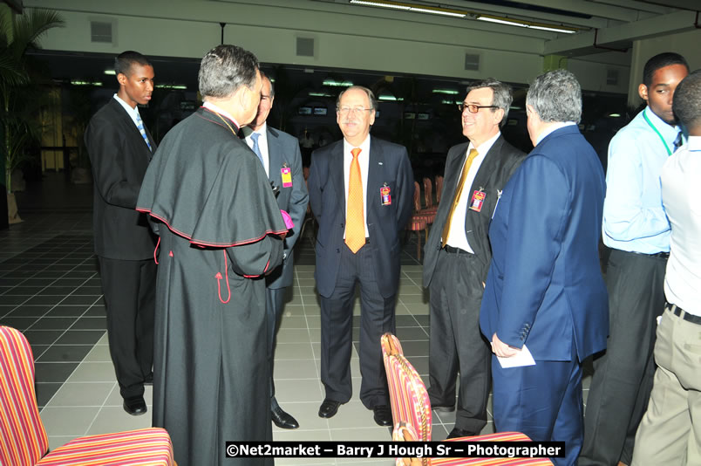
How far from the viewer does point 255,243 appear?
1863mm

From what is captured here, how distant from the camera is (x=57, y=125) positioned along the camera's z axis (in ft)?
58.8

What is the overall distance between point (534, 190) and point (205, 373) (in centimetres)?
144

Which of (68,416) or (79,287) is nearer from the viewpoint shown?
(68,416)

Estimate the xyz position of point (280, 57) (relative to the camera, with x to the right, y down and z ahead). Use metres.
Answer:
(-1.75, -4.38, 12.55)

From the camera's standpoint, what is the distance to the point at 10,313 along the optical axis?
468cm

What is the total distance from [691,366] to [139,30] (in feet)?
41.9

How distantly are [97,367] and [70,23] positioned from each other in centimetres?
1049

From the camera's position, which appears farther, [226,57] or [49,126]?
[49,126]

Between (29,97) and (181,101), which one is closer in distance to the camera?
(29,97)

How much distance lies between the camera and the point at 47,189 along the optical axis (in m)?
14.4

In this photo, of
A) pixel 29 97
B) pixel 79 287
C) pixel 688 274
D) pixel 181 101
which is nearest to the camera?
pixel 688 274

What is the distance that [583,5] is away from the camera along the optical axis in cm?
1089

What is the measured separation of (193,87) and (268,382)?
1397 centimetres

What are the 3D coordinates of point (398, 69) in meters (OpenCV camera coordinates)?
(1.27, -4.38, 13.48)

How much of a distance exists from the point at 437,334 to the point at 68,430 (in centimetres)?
221

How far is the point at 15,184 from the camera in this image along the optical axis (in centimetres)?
1323

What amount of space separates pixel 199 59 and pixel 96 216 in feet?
33.9

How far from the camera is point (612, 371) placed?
7.84 feet

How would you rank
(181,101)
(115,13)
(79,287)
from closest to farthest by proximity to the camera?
(79,287) < (115,13) < (181,101)

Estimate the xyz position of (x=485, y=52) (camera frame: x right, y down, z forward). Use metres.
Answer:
(3.77, -5.04, 14.09)

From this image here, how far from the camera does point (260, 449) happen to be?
194cm

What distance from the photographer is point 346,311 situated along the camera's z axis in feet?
10.2
